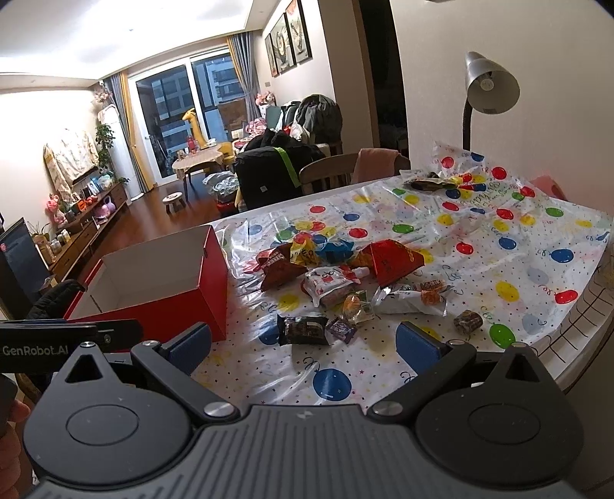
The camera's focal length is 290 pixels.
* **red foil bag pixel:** (395, 261)
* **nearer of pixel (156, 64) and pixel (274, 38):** Pixel (274, 38)
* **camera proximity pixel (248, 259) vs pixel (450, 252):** Pixel (450, 252)
